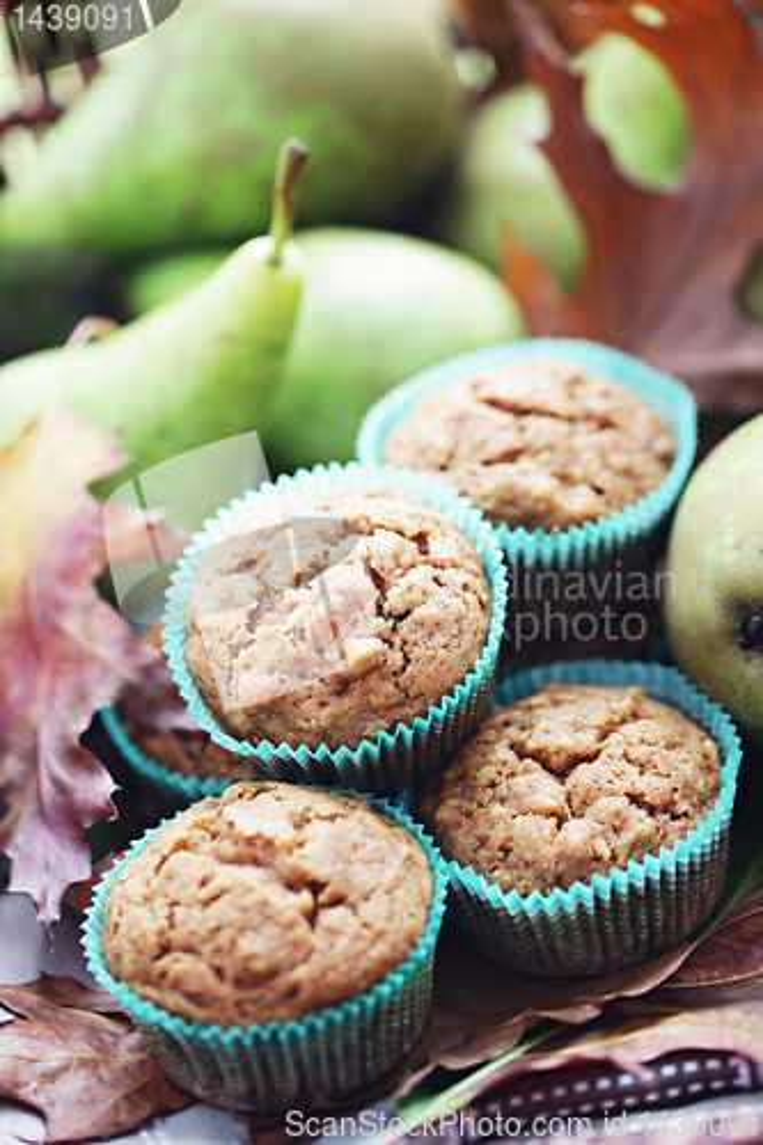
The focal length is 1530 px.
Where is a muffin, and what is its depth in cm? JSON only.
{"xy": [273, 942], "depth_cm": 27.2}
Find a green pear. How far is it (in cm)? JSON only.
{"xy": [360, 328], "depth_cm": 40.7}
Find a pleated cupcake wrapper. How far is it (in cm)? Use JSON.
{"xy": [285, 1047], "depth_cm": 27.4}
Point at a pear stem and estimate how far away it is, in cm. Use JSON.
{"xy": [285, 193], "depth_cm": 36.3}
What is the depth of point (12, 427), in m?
0.39
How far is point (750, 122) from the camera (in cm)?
42.0
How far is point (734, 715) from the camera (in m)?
0.33
